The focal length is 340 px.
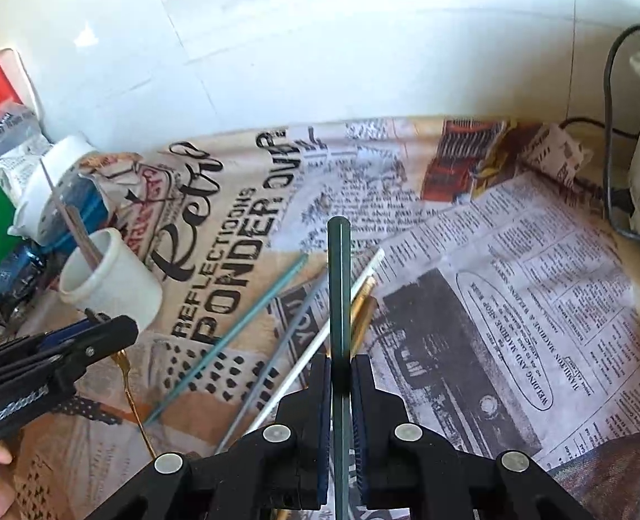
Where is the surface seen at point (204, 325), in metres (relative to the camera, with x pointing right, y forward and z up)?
(-0.112, 0.318, -0.062)

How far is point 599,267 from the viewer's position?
0.767 feet

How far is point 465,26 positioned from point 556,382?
0.329 metres

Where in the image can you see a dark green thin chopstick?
[340,292]

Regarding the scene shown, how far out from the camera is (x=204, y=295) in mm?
341

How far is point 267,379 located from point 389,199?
0.216m

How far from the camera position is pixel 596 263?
0.236 meters

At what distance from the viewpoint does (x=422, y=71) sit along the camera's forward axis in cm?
31.7

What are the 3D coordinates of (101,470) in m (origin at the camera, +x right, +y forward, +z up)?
(-0.221, 0.242, -0.202)

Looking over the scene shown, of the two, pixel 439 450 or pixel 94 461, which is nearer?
pixel 439 450

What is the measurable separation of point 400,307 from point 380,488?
213 mm

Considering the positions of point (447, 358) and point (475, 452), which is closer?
point (475, 452)

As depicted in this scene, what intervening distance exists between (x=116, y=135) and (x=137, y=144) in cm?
4.7

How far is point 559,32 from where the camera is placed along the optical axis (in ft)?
0.734

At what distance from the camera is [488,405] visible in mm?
202

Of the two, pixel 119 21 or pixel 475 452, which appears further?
pixel 119 21

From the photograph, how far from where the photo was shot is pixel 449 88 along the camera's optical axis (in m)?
0.323

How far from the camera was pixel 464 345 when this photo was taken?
23.5cm
